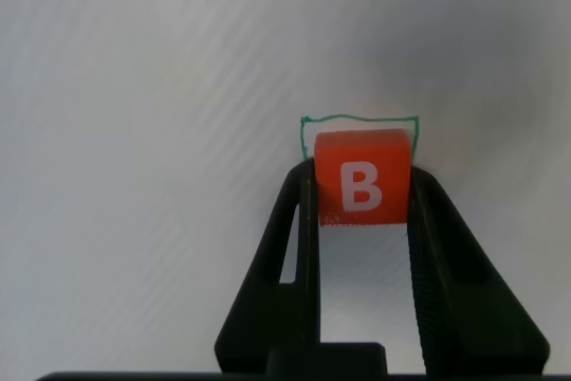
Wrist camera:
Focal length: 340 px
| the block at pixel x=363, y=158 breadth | 2.9 cm |
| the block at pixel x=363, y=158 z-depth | 10.5 cm |
